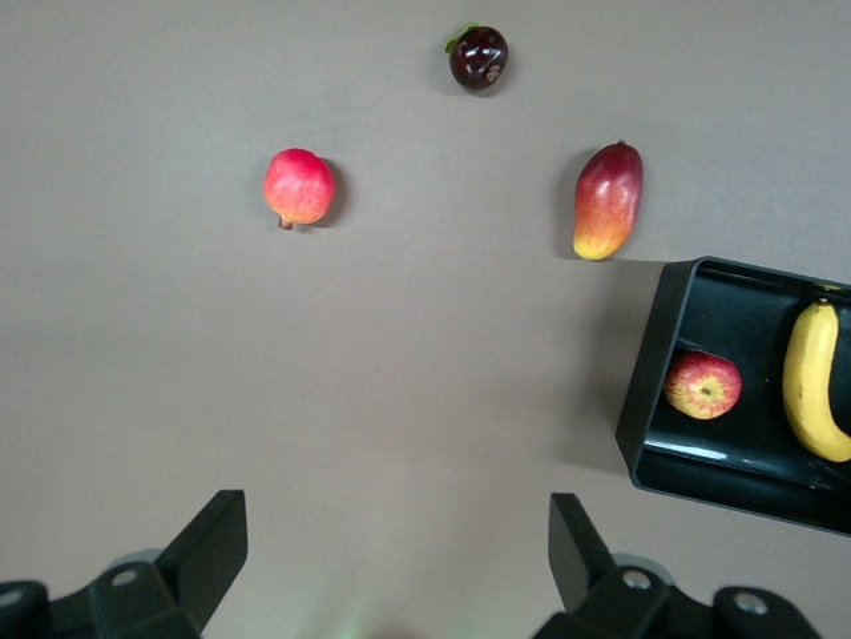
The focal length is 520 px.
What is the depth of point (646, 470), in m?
0.56
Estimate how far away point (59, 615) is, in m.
0.10
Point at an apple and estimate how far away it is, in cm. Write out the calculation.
Position in the image: (701, 380)
Endpoints: (692, 417), (713, 354)
Span in pixels = sqrt((713 - 692)^2 + (417 - 354)^2) = 66 px
Actual span ≈ 7.1 cm
Depth = focal length * actual span / span in pixels = 520 * 7.1 / 66 = 55.9 cm
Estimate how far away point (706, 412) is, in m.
0.55
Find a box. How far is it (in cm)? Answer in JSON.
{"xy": [739, 459], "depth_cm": 61.5}
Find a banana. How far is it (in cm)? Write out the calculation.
Position in the image: (814, 338)
Endpoints: (805, 309), (820, 455)
Span in pixels = sqrt((820 - 805)^2 + (455 - 309)^2) = 147 px
Actual span ≈ 16.3 cm
Depth = focal length * actual span / span in pixels = 520 * 16.3 / 147 = 57.7 cm
